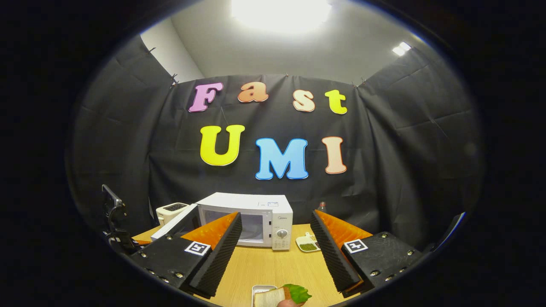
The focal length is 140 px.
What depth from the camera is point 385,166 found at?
727 millimetres

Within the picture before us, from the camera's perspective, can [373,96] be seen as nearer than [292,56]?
Yes

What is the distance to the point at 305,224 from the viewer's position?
732 millimetres

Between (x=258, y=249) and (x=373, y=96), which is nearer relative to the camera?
(x=258, y=249)

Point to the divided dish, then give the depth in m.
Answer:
(308, 243), 0.502 m

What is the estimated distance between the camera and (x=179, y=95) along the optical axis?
920mm

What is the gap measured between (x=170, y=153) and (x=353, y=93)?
1.67 metres

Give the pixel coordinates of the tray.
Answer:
[261, 290]

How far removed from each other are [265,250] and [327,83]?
1.45 meters

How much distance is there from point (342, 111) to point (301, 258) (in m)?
1.12

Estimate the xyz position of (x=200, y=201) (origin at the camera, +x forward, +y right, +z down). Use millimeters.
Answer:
(522, -332, 231)

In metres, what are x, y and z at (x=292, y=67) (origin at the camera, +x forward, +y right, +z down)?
(1.893, 0.318, -1.755)

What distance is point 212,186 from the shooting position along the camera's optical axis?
81.5cm

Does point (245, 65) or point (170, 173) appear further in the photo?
point (245, 65)

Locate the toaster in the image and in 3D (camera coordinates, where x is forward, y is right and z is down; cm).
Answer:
(171, 211), at (46.8, -49.5, 29.9)

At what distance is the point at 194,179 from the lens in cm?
81.7

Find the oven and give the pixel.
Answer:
[251, 217]

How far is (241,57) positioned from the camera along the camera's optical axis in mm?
1694

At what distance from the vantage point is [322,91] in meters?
1.00

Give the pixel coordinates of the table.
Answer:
(273, 266)

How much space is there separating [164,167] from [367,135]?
161.7 centimetres

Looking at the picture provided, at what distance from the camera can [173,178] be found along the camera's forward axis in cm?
80.9
